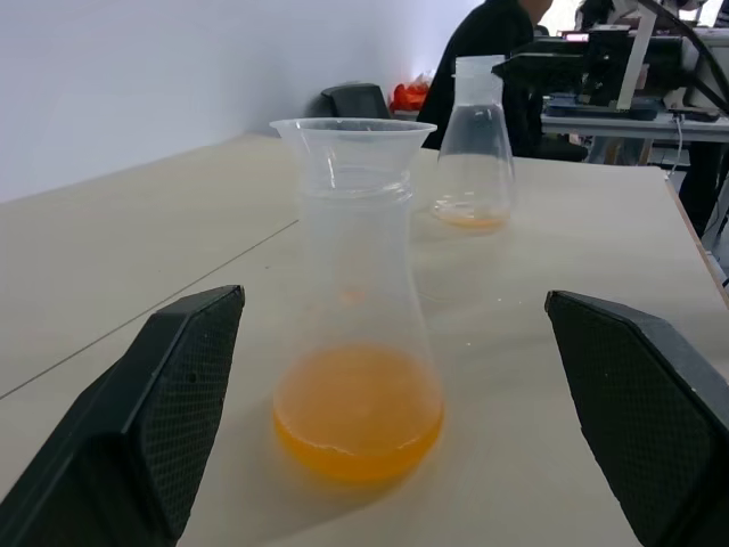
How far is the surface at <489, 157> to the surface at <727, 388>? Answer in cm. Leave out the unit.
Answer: 40.2
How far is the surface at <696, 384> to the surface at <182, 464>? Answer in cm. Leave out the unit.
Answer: 7.6
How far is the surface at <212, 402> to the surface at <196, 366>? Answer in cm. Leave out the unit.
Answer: 1.1
